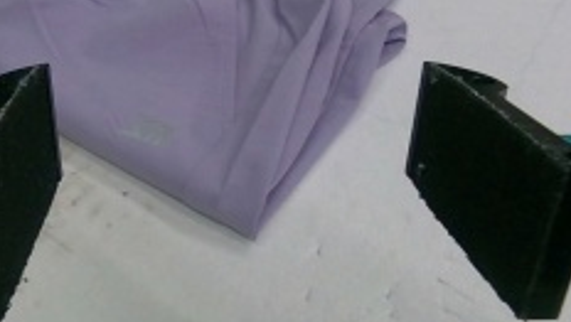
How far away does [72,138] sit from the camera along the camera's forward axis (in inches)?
9.15

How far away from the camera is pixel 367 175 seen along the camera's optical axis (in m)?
0.236

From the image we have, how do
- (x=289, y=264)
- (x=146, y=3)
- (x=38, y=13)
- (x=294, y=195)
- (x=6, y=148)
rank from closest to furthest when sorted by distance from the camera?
(x=6, y=148)
(x=289, y=264)
(x=294, y=195)
(x=38, y=13)
(x=146, y=3)

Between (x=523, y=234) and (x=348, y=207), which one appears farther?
(x=348, y=207)

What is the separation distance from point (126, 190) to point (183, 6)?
116 millimetres

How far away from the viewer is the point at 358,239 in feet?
0.707

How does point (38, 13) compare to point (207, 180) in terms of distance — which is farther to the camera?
point (38, 13)

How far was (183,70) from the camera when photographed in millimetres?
262

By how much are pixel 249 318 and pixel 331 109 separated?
105mm

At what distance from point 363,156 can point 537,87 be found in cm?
9.9

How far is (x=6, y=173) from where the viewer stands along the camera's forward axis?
0.267 feet

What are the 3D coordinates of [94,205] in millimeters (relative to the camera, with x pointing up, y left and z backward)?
(-19, 79, -215)

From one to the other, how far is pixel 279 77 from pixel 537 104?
0.124 metres

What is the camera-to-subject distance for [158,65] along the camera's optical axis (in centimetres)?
26.4

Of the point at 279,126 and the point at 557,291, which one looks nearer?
the point at 557,291

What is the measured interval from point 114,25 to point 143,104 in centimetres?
5.6

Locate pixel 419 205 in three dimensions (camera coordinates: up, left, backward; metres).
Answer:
(-0.017, -0.052, -0.229)

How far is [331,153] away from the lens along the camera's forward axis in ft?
0.796

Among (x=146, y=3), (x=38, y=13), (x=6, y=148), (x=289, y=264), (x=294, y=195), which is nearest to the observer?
(x=6, y=148)

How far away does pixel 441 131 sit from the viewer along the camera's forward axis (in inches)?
4.23

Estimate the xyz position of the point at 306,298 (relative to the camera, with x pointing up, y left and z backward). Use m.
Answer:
(-0.049, -0.007, -0.198)

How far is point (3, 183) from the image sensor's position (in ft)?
0.262

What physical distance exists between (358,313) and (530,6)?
0.724 ft
